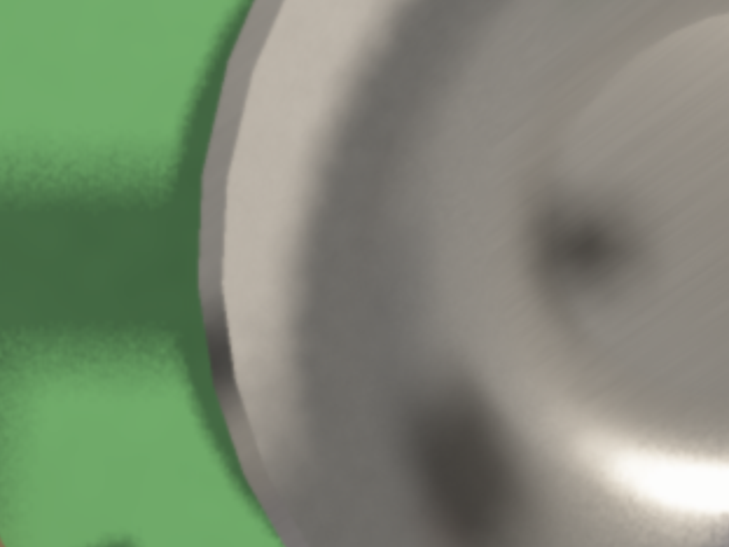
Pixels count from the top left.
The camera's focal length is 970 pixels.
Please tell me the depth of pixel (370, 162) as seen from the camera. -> About 140 mm.
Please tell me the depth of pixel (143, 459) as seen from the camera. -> About 182 mm.
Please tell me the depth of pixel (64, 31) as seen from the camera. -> About 155 mm.
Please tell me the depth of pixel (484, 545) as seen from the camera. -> About 156 mm.
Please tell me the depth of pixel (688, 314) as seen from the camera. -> About 159 mm.
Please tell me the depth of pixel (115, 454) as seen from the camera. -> About 182 mm.
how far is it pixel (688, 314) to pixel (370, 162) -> About 61 mm.
